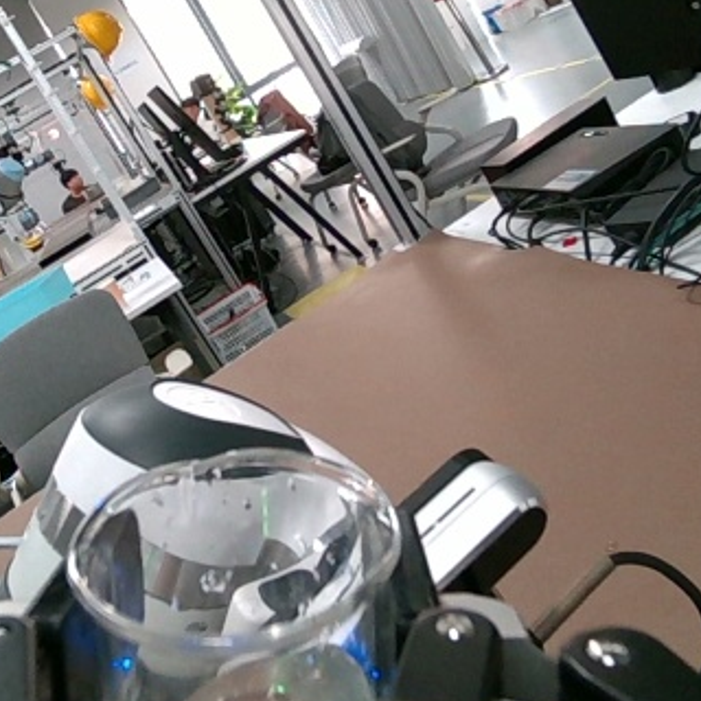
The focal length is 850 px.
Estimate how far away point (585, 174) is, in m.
1.137
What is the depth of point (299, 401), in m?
1.085
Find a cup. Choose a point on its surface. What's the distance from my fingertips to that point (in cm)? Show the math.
Where the fingertips would meet: at (254, 548), depth ≈ 16.4 cm
Cup: at (228, 575), depth ≈ 15.5 cm
Forward = object depth − fingertip depth = 15.5 − 16.4 = -0.9 cm
Right of the fingertips ≈ -0.4 cm
Down from the fingertips ≈ 0.2 cm
Distance = √(forward² + right² + down²) = √((-0.9)² + (-0.4)² + 0.2²) = 1.0 cm
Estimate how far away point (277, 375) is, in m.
1.213
